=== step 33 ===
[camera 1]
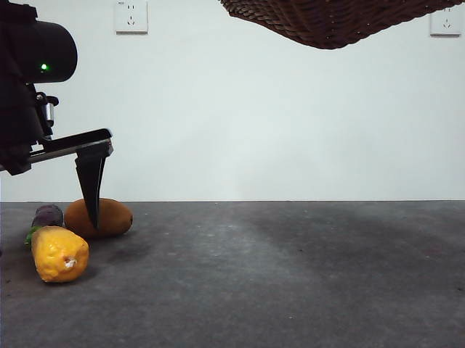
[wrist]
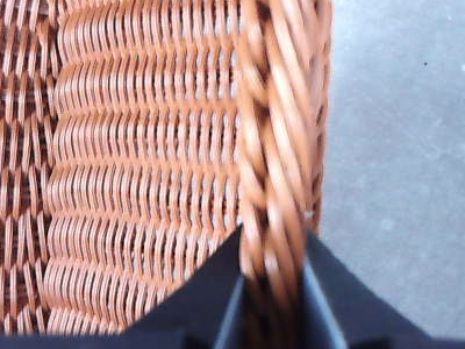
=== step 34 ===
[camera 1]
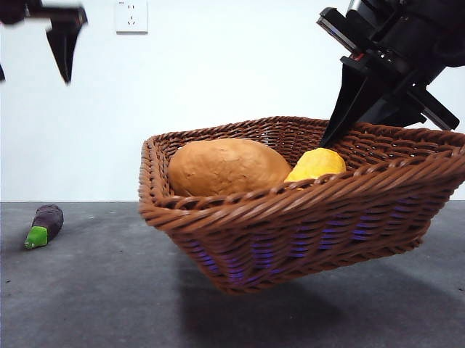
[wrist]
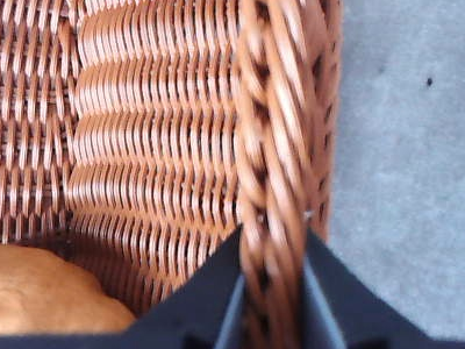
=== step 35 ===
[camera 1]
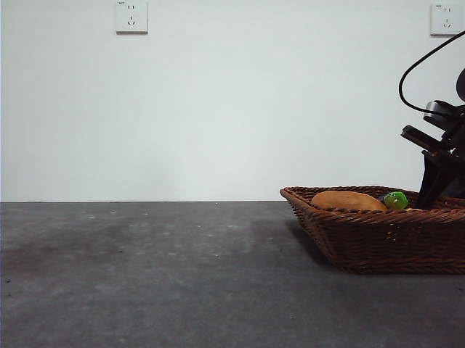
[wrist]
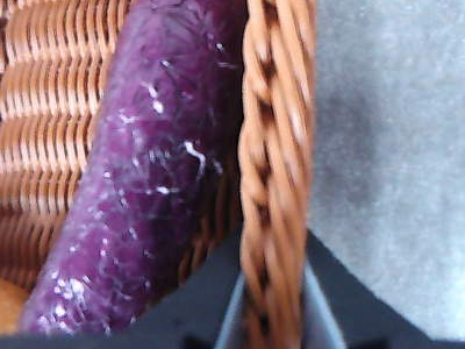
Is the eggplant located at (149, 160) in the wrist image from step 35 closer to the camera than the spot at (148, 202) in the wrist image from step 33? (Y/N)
Y
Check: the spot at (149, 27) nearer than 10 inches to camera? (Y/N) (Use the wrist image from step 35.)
Y
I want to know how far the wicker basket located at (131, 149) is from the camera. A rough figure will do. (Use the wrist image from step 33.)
9 inches
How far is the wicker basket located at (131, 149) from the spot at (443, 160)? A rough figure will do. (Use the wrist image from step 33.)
13 inches
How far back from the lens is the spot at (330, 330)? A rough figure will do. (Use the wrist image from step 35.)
3 inches
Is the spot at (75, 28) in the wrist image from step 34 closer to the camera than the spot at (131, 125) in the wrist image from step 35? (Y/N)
N
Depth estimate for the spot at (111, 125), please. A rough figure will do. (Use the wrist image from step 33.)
10 inches
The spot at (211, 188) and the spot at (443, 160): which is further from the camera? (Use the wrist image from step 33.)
the spot at (443, 160)
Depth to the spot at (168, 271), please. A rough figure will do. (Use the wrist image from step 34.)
9 inches
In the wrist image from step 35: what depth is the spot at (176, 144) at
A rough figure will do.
5 inches
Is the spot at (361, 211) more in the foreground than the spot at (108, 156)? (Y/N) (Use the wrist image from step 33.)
N
